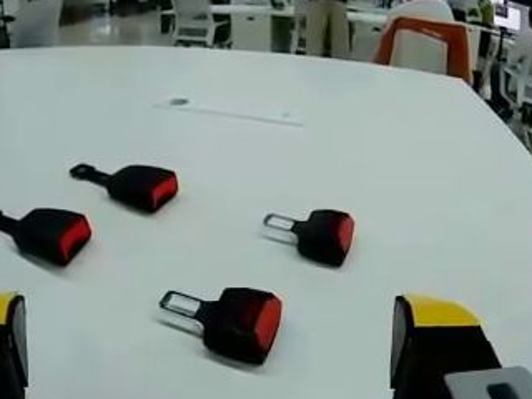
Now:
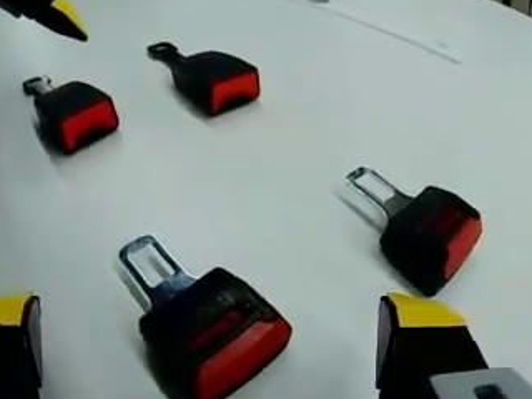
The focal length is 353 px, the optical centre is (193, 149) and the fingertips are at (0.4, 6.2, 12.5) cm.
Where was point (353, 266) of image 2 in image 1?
[289, 267]
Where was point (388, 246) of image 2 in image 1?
[304, 250]
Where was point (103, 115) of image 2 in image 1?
[83, 229]
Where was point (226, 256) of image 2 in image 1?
[220, 287]
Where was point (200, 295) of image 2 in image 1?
[231, 300]
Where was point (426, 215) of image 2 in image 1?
[318, 225]
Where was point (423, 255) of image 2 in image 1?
[326, 245]
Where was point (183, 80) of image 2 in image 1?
[117, 191]
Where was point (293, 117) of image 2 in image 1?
[208, 199]
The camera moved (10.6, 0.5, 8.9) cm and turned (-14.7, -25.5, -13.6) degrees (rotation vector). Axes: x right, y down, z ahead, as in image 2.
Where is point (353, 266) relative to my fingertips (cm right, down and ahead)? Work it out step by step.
In image 1: (289, 267)
Lens distortion: too large to triangulate
Estimated depth ≈ 16.7 cm
Right of the camera ≈ 8.5 cm
Down from the camera ≈ 6.3 cm
Offset = (right, down, depth) - fingertips = (8.5, 6.3, 16.7) - (0.4, 6.2, 12.5) = (8.1, 0.1, 4.2) cm
If I closed now, would that point be between the fingertips? no
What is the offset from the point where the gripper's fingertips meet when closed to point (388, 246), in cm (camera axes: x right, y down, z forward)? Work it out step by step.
In image 1: (304, 250)
Lens distortion: too large to triangulate
Estimated depth ≈ 16.2 cm
Right of the camera ≈ 10.3 cm
Down from the camera ≈ 5.2 cm
Offset = (right, down, depth) - fingertips = (10.3, 5.2, 16.2) - (0.4, 6.2, 12.5) = (9.9, -1.0, 3.7) cm
If I closed now, would that point be between the fingertips? no
